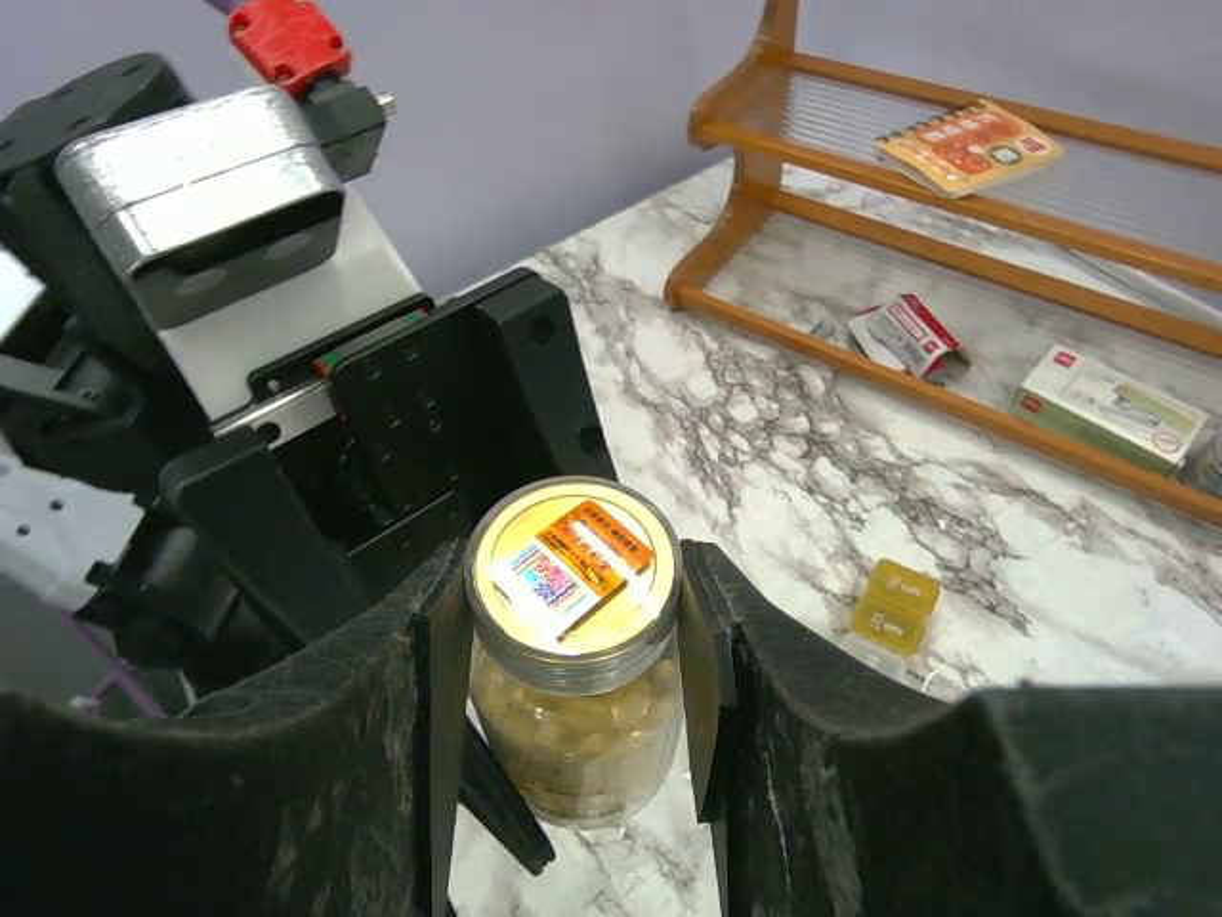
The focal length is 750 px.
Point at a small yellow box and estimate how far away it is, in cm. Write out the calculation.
Pixel: (898, 602)
Edges: (866, 593), (925, 620)
Apparent size = √((925 − 866)² + (620 − 593)²) = 65 px
Physical size ≈ 3.8 cm
Distance from the camera = focal length × physical size / apparent size = 750 × 3.8 / 65 = 43.8 cm
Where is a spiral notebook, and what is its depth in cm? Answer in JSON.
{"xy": [974, 148], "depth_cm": 51.1}
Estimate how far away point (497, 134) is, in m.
0.69
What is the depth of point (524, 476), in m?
0.22
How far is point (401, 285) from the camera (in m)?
0.19
